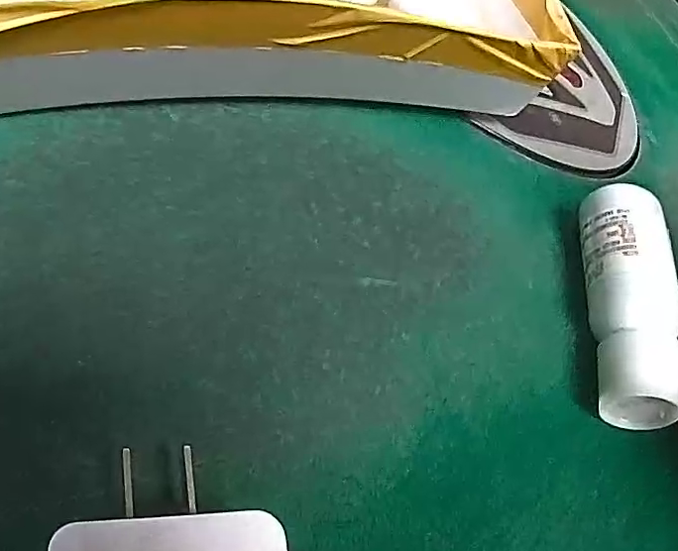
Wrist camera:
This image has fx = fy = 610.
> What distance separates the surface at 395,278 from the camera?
Approx. 0.173 meters.
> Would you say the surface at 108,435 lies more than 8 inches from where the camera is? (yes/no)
No.
